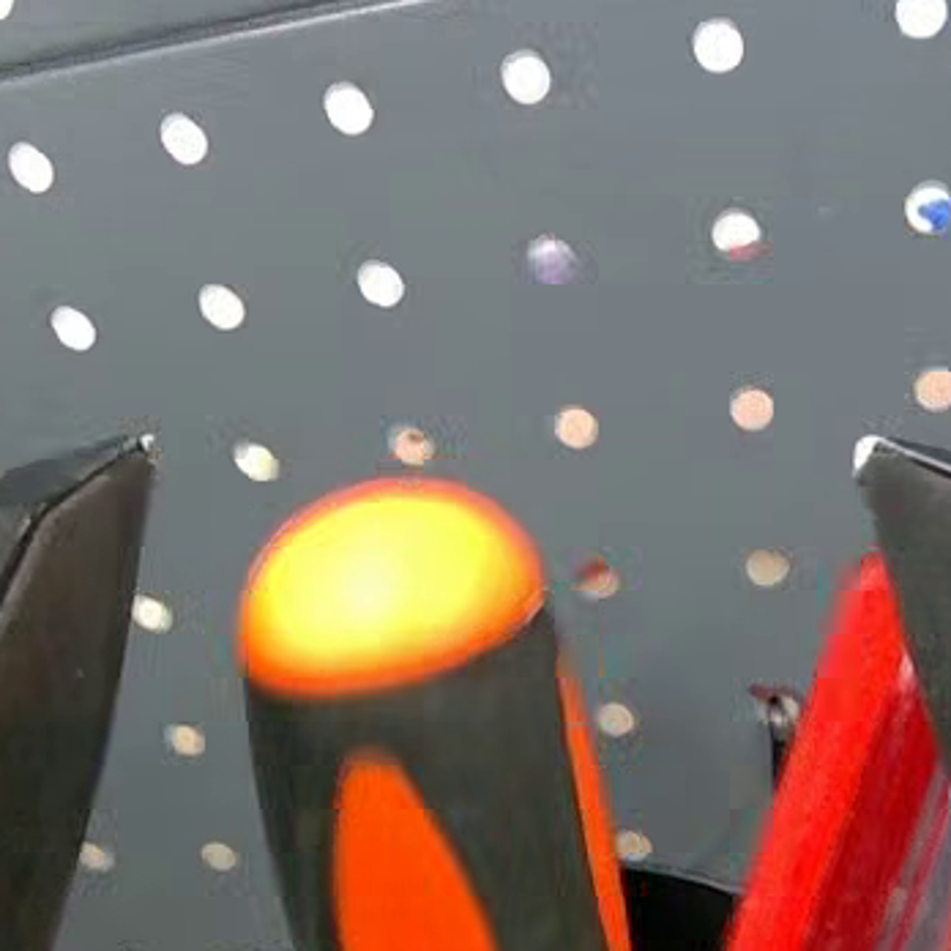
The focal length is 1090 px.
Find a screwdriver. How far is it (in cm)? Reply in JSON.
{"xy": [427, 772], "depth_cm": 9.9}
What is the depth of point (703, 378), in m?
0.167
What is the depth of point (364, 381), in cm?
17.7
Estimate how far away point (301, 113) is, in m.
0.167
